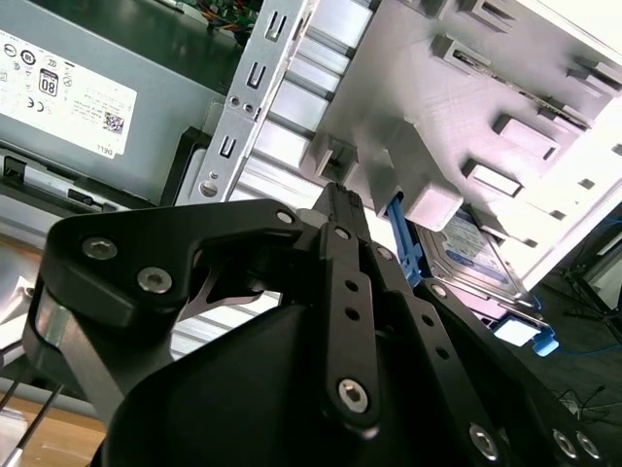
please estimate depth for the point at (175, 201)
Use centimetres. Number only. 21.2
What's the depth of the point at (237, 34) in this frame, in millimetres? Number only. 302
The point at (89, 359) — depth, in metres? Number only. 0.070
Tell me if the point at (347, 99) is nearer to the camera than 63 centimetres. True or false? True
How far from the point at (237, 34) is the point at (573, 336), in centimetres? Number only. 182.4
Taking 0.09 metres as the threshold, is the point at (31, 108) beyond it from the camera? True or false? True
